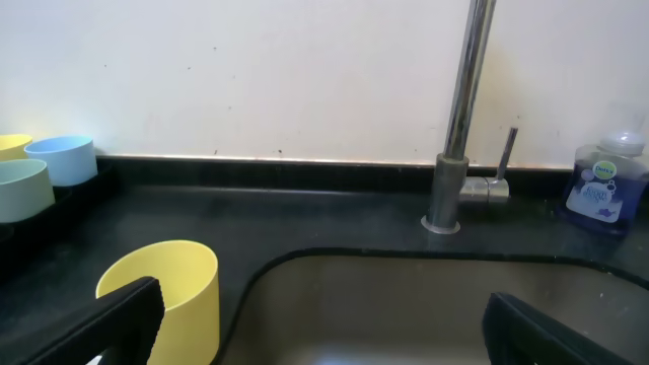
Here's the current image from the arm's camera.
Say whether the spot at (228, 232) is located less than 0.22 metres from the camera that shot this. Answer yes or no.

no

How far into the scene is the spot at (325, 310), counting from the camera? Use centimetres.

about 37.8 centimetres

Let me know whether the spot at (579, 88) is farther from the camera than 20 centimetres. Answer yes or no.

yes

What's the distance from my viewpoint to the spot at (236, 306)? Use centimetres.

about 30.6 centimetres

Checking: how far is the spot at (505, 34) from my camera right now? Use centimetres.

about 41.8 centimetres

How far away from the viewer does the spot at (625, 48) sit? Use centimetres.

about 41.8 centimetres

